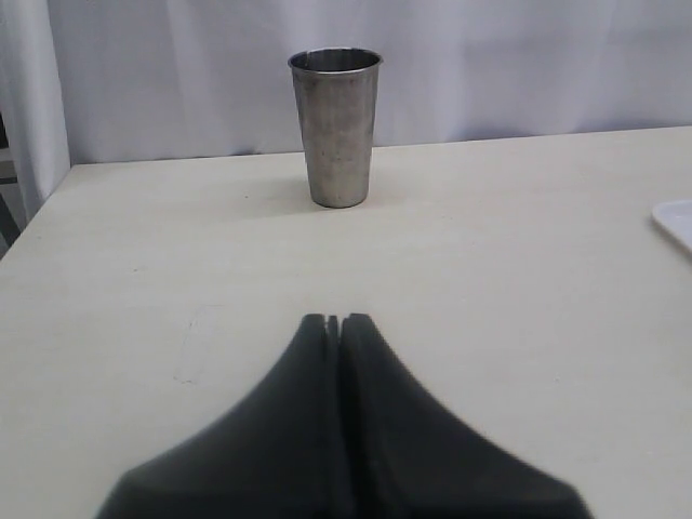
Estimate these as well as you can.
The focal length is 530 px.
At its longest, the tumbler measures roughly 6.3 inches.
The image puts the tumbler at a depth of 19.4 inches.
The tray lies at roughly 19.8 inches from the camera.
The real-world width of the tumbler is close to 2.8 inches.
